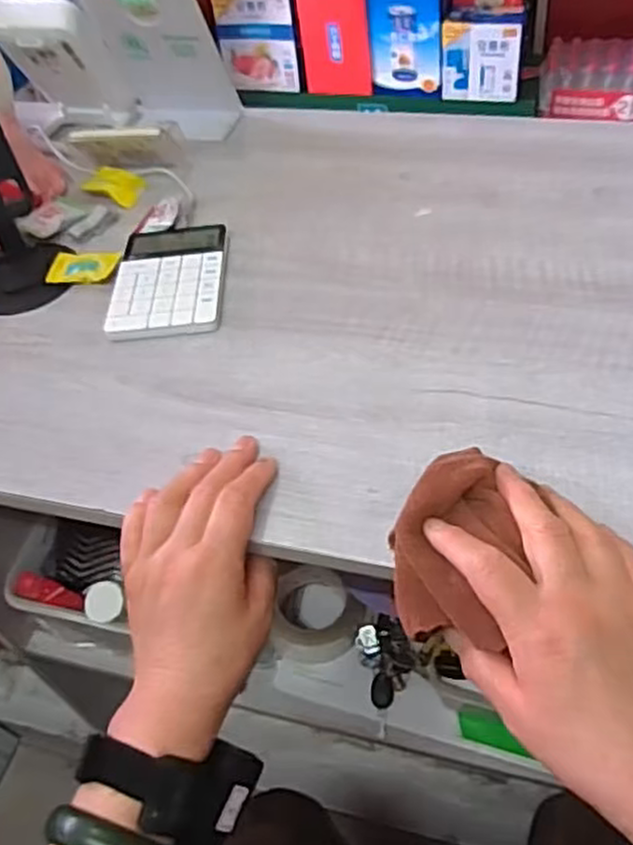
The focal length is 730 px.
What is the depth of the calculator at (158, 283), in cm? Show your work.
Edge pixels: (113, 283), (224, 283)
True size ~ 8.8 cm
Apparent size = 224 - 113 = 111 px
Distance = focal length * true size / apparent size = 730 * 8.8 / 111 = 57.9 cm
